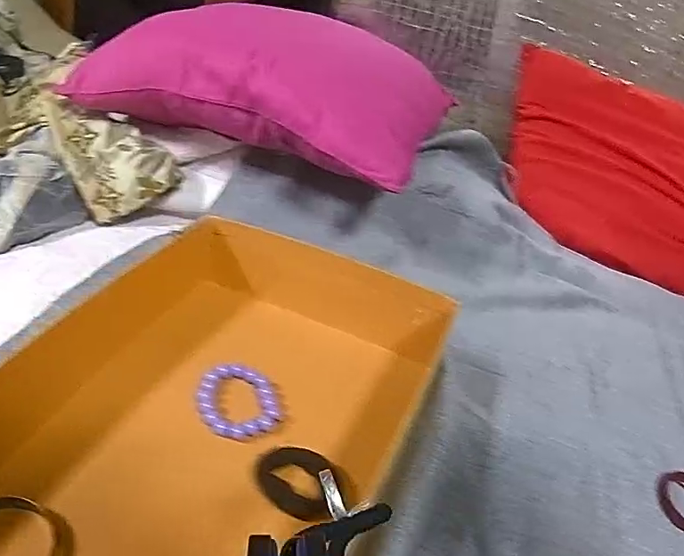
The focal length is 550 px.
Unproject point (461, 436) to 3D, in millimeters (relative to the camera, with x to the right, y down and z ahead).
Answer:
(80, 101, 344)

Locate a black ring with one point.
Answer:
(298, 481)

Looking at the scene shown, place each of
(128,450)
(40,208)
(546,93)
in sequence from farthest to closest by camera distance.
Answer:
(546,93)
(40,208)
(128,450)

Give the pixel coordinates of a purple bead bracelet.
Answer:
(240, 402)

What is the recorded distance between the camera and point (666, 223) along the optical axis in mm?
795

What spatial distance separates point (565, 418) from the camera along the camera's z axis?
0.387m

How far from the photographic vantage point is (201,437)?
0.970 ft

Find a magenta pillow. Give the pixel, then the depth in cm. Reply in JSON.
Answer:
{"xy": [260, 83], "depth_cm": 49.2}

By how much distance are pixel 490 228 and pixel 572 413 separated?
267 mm

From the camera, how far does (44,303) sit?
0.392 meters

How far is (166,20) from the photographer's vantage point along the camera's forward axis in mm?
541

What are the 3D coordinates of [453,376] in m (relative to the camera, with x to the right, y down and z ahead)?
(0.085, 0.071, 0.402)

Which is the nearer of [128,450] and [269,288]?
[128,450]

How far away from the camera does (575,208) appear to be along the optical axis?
0.802m

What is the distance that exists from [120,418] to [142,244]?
0.212m

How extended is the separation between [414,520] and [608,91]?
0.871 metres

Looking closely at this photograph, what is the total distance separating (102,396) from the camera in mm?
309

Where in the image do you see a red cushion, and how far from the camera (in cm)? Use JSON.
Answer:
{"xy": [612, 163], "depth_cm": 82.5}

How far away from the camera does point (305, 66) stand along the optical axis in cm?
51.2

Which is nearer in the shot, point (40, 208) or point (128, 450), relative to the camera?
point (128, 450)

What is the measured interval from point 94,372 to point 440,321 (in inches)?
9.19
